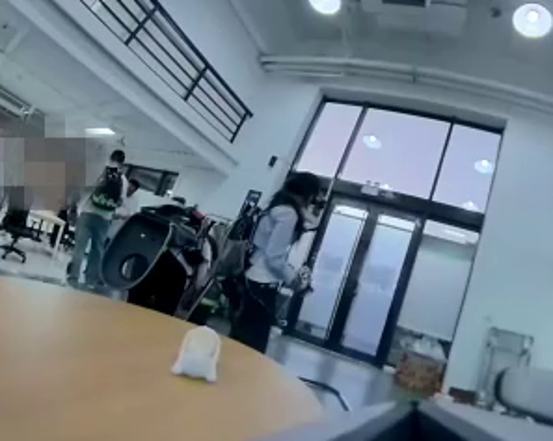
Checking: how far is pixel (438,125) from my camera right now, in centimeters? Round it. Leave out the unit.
387
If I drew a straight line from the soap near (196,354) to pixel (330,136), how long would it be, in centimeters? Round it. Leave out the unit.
454
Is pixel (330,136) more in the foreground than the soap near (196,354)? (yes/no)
No.
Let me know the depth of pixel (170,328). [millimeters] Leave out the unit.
713
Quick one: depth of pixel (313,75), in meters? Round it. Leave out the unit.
4.57
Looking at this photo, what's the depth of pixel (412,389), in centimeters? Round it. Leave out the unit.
258
